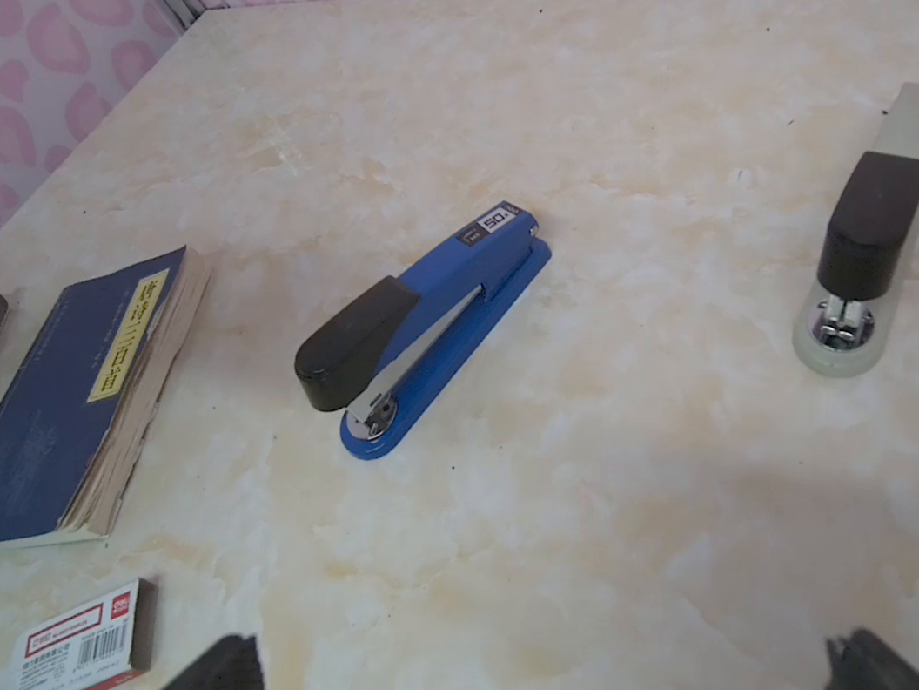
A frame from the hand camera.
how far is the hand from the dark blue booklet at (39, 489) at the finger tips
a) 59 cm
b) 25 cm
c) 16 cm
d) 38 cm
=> d)
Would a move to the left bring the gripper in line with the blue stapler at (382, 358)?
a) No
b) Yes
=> b)
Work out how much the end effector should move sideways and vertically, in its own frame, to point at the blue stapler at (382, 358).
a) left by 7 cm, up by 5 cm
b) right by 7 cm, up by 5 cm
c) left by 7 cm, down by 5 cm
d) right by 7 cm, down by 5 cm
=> c)
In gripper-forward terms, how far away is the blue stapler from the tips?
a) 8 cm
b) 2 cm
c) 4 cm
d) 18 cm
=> d)
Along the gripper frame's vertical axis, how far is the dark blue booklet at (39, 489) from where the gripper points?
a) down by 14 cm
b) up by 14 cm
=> a)
